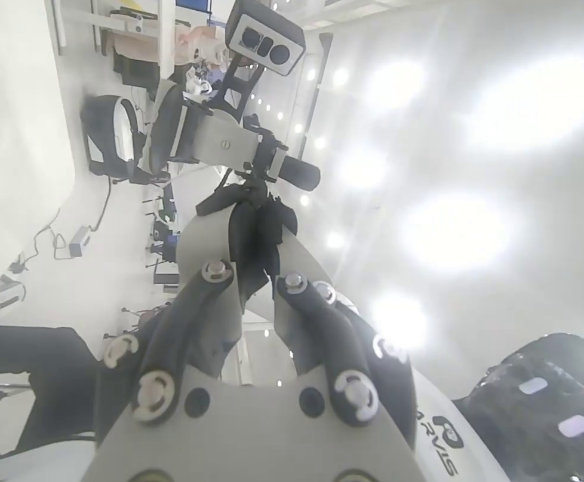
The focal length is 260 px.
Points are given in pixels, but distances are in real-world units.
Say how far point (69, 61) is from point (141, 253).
About 304 cm.
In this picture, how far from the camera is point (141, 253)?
About 408 cm.
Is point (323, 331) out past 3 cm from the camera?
Yep.
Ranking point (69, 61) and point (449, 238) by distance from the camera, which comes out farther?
Point (449, 238).
